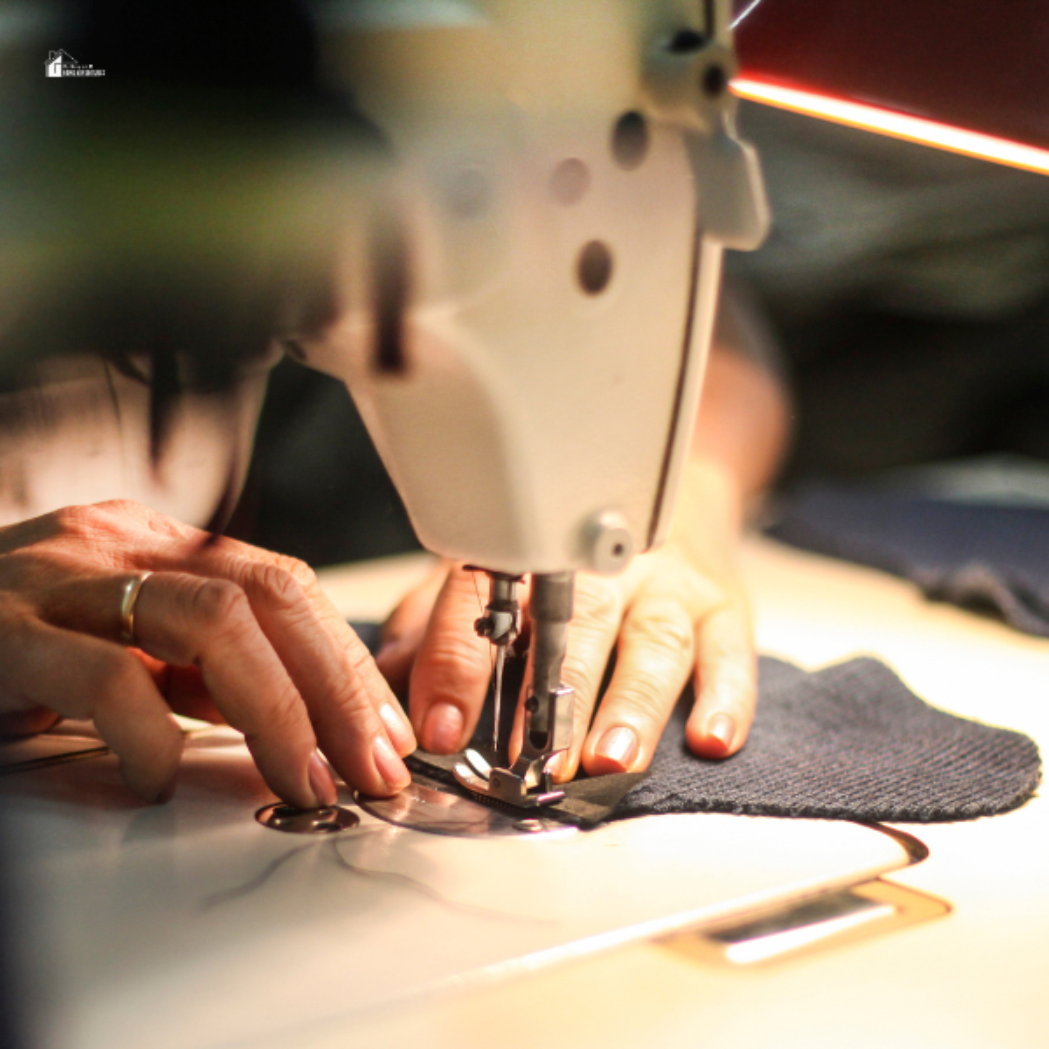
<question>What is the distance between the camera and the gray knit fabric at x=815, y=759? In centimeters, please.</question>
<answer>46.3</answer>
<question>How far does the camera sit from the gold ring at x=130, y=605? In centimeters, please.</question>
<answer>40.7</answer>
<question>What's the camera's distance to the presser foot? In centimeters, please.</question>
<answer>42.0</answer>
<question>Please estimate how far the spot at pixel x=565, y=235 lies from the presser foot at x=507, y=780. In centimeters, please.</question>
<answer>13.5</answer>
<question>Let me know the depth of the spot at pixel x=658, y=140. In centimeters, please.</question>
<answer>39.0</answer>
